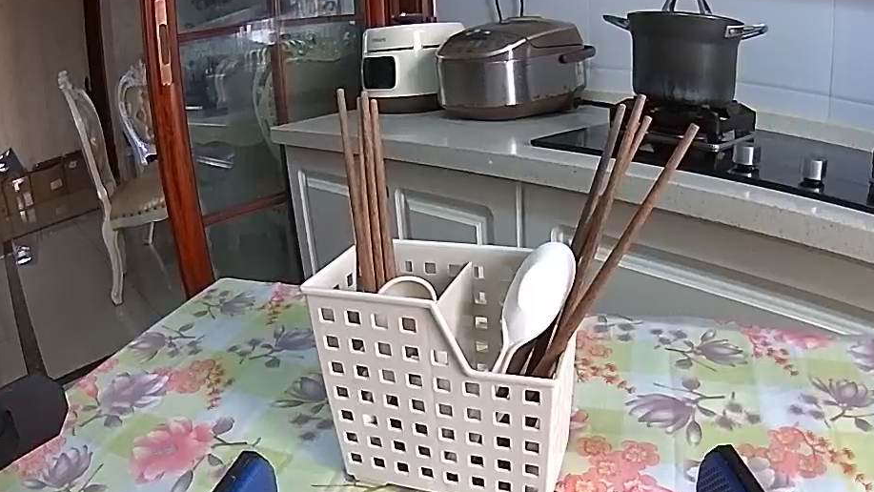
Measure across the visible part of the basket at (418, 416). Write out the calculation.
Physical size ≈ 16.0 cm
Edge pixels: (426, 490), (444, 242)
Apparent size = √((444 - 426)² + (490 - 242)²) = 249 px
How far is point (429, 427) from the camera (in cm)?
34.0
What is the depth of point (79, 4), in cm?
400.3
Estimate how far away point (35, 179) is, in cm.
414.3
